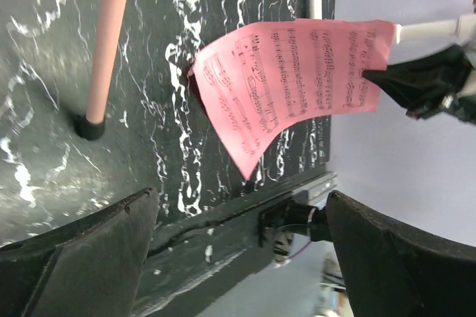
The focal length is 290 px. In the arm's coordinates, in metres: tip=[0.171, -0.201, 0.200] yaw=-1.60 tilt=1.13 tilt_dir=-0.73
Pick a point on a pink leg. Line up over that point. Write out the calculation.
Pink leg: at (103, 46)
Going straight down, the gripper lands at: (76, 166)
Gap right in the picture ≈ -0.016 m, ignoring height (the point only appears right of the landing spot because of the viewpoint)
Gap up in the picture ≈ 0.087 m
Picture right, in the arm's axes = (cos(yaw), sin(yaw)) = (cos(-1.60), sin(-1.60)) = (-0.029, -1.000)
Picture up, in the arm's axes = (-sin(yaw), cos(yaw)) = (1.000, -0.029)
Move = gap right × picture right + gap up × picture up = -0.016 × (-0.029, -1.000) + 0.087 × (1.000, -0.029) = (0.087, 0.013) m
Goal = tip + move = (0.171, -0.201) + (0.087, 0.013) = (0.258, -0.188) m
Length of the move = √(0.087² + 0.013²) = 0.088 m
Lined up to begin with (within 0.02 m)? 0.088 ≥ 0.02, so no
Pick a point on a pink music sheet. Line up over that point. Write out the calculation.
Pink music sheet: at (276, 72)
Going straight down, the gripper lands at: (76, 166)
Gap right in the picture ≈ 0.263 m
Gap up in the picture ≈ 0.117 m
Picture right, in the arm's axes = (cos(yaw), sin(yaw)) = (cos(-1.60), sin(-1.60)) = (-0.029, -1.000)
Picture up, in the arm's axes = (-sin(yaw), cos(yaw)) = (1.000, -0.029)
Move = gap right × picture right + gap up × picture up = 0.263 × (-0.029, -1.000) + 0.117 × (1.000, -0.029) = (0.109, -0.266) m
Goal = tip + move = (0.171, -0.201) + (0.109, -0.266) = (0.280, -0.467) m
Length of the move = √(0.109² + (-0.266)²) = 0.287 m
Lined up to begin with (within 0.02 m)? 0.287 ≥ 0.02, so no
